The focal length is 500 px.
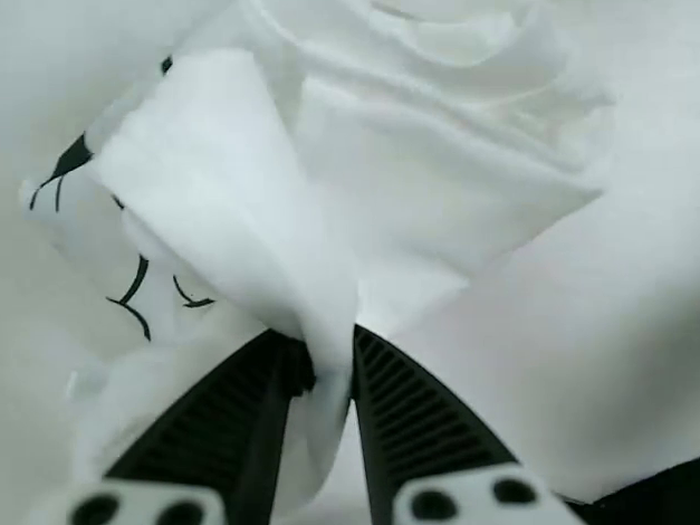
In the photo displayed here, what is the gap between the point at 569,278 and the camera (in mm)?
210

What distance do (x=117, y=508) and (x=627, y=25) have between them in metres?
0.197

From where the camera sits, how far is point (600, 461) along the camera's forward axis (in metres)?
0.256

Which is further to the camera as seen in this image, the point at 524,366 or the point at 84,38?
the point at 524,366

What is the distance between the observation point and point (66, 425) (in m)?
0.238

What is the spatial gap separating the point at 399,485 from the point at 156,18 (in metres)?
0.161

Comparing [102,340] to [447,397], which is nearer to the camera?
[447,397]

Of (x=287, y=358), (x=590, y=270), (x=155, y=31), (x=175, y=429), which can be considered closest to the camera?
(x=175, y=429)

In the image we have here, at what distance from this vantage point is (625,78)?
177mm

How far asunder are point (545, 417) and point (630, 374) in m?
0.043

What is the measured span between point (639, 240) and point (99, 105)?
21.0cm

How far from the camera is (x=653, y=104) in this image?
18.0 cm

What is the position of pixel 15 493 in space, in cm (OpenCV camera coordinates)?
(-17.1, 11.8, 25.7)

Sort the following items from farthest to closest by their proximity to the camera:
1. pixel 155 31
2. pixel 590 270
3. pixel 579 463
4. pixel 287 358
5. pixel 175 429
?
pixel 579 463, pixel 590 270, pixel 155 31, pixel 287 358, pixel 175 429

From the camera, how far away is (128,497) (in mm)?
73

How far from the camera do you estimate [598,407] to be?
240mm

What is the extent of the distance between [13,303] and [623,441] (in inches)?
11.26

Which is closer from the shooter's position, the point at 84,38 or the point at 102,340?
the point at 84,38

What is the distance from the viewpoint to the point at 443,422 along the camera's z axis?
0.094 m

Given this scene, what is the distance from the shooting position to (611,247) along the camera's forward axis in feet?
0.668

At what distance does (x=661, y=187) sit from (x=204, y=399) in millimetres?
184

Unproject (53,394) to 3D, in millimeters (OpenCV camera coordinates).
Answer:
(-135, 60, 230)

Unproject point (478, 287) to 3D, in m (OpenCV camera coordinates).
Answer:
(0.054, 0.011, 0.211)
